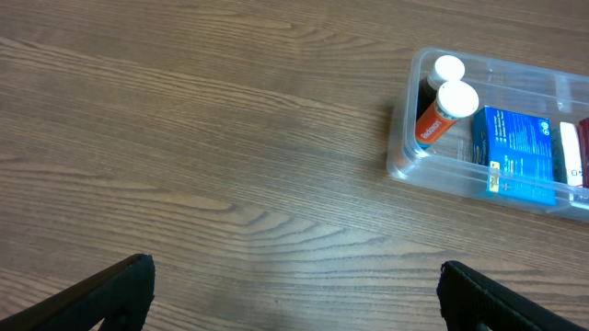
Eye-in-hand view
**Question:** With 540 millimeters more along my pointing direction, would I still be short of the container @ (x=540, y=92)?
**Answer:** no

